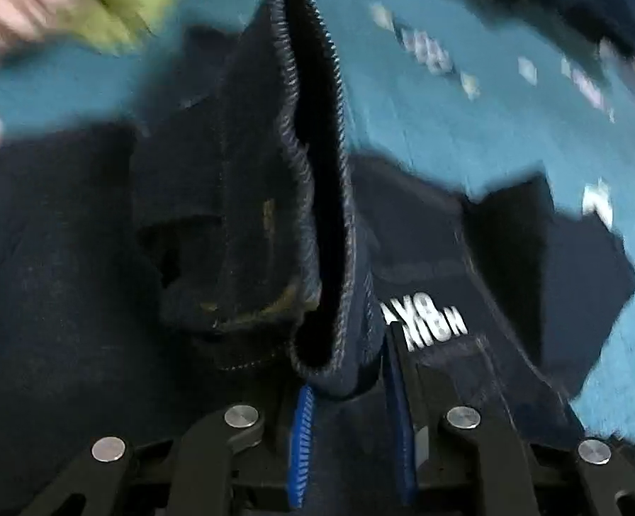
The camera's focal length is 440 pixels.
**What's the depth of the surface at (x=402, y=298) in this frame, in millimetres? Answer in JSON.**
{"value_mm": 273}

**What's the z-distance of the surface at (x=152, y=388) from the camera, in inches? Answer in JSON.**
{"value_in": 7.2}

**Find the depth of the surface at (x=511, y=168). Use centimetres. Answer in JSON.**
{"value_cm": 42.8}

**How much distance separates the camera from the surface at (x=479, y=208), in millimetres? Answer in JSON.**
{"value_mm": 354}

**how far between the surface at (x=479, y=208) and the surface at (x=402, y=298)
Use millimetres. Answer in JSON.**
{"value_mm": 136}

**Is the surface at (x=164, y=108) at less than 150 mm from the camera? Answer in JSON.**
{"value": false}

